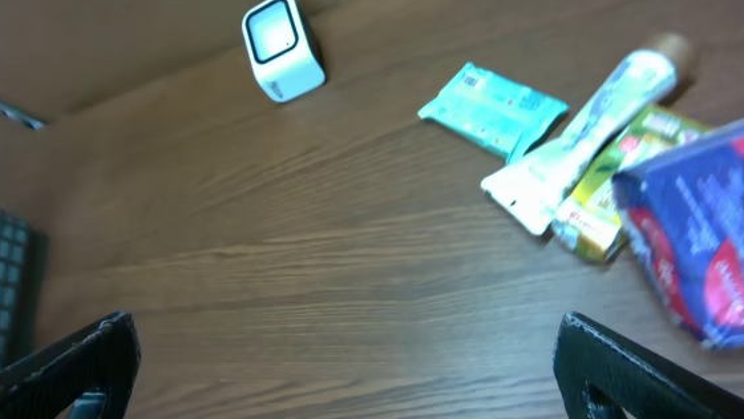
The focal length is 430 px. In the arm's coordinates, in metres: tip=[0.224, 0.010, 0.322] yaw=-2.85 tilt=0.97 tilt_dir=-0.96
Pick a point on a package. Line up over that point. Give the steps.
Package: at (695, 194)
Spot straight below the gripper: (507, 381)
Gap right in the image: about 0.148 m
Gap up in the image: about 0.110 m
Image right, in the arm's axes = (cos(yaw), sin(yaw)) = (cos(-2.85), sin(-2.85)) = (-0.958, -0.287)
Image up, in the arm's axes = (-sin(yaw), cos(yaw)) = (0.287, -0.958)
Move = gap right * image right + gap up * image up = 0.148 * (-0.958, -0.287) + 0.110 * (0.287, -0.958) = (-0.110, -0.148) m
Target = tip + move = (0.224, 0.010) + (-0.110, -0.148) = (0.114, -0.138) m
Distance to move = sqrt((-0.110)^2 + (-0.148)^2) = 0.184 m
Already lined up (within 0.02 m)? 0.184 >= 0.02, so no
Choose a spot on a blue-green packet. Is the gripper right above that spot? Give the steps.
Blue-green packet: at (485, 105)
Spot straight below the gripper: (507, 381)
Gap right in the image: about 0.021 m (measured in the arm's xy plane; from this camera angle, the point appears left of the landing spot)
Gap up in the image: about 0.269 m
Image right, in the arm's axes = (cos(yaw), sin(yaw)) = (cos(-2.85), sin(-2.85)) = (-0.958, -0.287)
Image up, in the arm's axes = (-sin(yaw), cos(yaw)) = (0.287, -0.958)
Move = gap right * image right + gap up * image up = 0.021 * (-0.958, -0.287) + 0.269 * (0.287, -0.958) = (0.057, -0.264) m
Target = tip + move = (0.224, 0.010) + (0.057, -0.264) = (0.281, -0.254) m
Distance to move = sqrt(0.057^2 + (-0.264)^2) = 0.270 m
Lined up (within 0.02 m)? 0.270 >= 0.02, so no
